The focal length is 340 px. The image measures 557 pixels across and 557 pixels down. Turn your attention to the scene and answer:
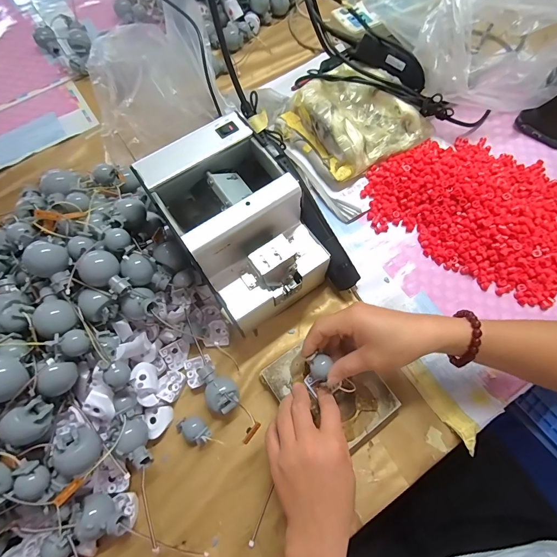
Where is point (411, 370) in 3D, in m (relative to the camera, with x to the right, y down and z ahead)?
(0.155, 0.107, 0.396)

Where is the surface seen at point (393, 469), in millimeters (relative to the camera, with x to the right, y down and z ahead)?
(123, 203, 366)

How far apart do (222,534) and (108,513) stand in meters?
0.113

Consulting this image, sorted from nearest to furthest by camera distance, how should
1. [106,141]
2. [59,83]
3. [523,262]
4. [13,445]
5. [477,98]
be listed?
[13,445] < [523,262] < [477,98] < [106,141] < [59,83]

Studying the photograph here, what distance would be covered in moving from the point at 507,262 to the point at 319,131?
303 millimetres

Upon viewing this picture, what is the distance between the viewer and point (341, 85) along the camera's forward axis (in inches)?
20.89

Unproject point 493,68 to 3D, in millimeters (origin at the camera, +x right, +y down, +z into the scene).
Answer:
(350, -341, 531)

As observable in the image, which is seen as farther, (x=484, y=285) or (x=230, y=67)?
(x=484, y=285)

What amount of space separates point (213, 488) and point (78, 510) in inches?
4.92

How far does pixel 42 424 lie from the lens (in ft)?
0.982

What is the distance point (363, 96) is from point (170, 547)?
0.628 m

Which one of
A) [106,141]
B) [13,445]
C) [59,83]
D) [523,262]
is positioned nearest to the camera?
[13,445]

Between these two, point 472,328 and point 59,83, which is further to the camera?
point 59,83

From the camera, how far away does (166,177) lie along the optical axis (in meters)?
0.334

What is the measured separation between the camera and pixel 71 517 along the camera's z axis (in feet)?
1.067

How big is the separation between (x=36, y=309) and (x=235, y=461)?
0.836 ft

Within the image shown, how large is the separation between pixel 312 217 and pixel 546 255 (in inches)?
12.15

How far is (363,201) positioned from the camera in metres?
0.479

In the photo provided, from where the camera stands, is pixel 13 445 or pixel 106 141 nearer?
pixel 13 445

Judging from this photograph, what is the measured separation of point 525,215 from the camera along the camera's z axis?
44.3 centimetres

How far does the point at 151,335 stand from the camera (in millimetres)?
395

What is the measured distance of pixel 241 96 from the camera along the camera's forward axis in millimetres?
388

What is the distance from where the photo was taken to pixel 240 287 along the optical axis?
360 mm
